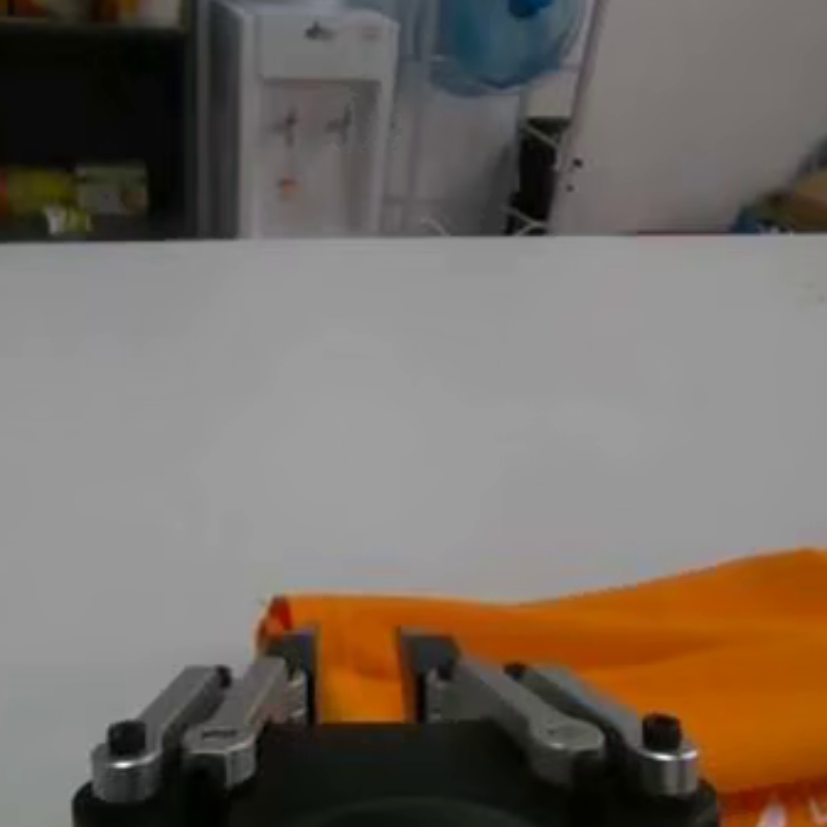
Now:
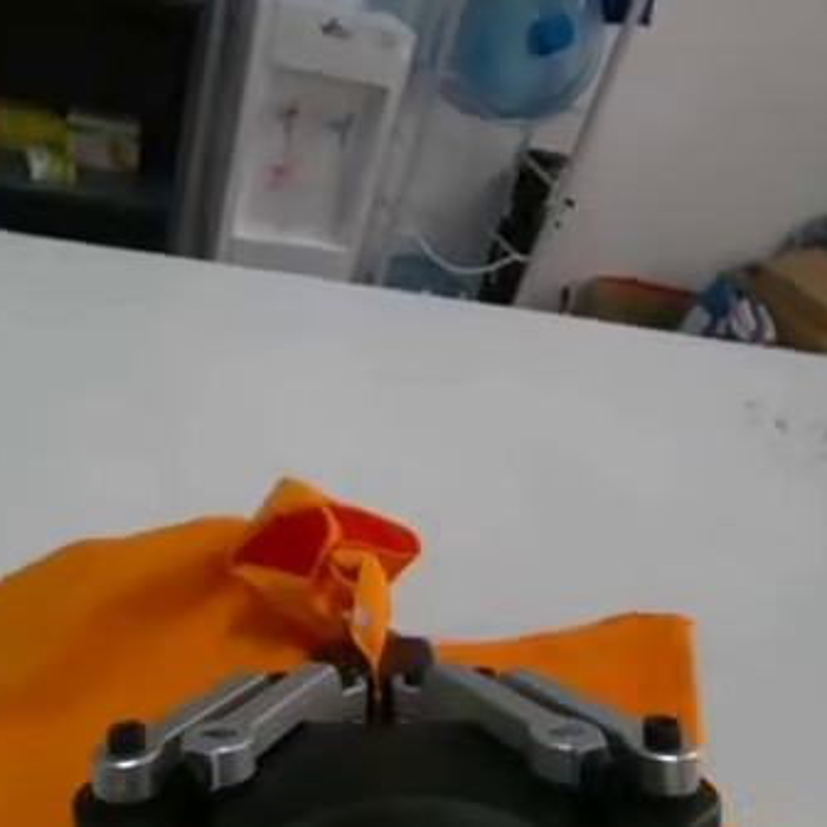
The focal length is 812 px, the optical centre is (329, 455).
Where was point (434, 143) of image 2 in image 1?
[432, 131]
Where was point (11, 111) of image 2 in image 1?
[21, 176]
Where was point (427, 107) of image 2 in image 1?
[419, 95]
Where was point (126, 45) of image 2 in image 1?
[119, 92]
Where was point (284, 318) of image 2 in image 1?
[326, 275]
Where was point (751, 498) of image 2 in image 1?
out of view
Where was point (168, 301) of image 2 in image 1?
[211, 276]
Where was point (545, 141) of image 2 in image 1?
[542, 107]
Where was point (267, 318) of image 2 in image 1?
[309, 277]
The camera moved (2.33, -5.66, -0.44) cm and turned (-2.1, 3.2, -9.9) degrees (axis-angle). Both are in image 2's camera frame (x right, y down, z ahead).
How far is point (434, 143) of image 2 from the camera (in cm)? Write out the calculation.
Same point in image 1: (432, 131)
Lens distortion: small
With the camera's turn undone = (432, 131) rotated by (2.1, -3.2, 9.9) degrees = (445, 118)
Parallax in y = 118 - 143 = -25 px
Pixels from centre = 118 - 455 = -337 px
Depth = (focal length * move down - pixels from centre * move ahead) / parallax = (812 * (-5.66) - (-337) * (-0.44)) / (-25) = (-4595.92 - 148.28) / (-25) = -4744.2 / (-25) = 189.8 cm
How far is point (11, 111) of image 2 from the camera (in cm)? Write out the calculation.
Same point in image 1: (21, 176)
Lens distortion: small
With the camera's turn undone = (21, 176) rotated by (2.1, -3.2, 9.9) degrees = (21, 81)
Parallax in y = 81 - 111 = -30 px
Pixels from centre = 81 - 455 = -374 px
Depth = (focal length * move down - pixels from centre * move ahead) / parallax = (812 * (-5.66) - (-374) * (-0.44)) / (-30) = (-4595.92 - 164.56) / (-30) = -4760.48 / (-30) = 158.7 cm
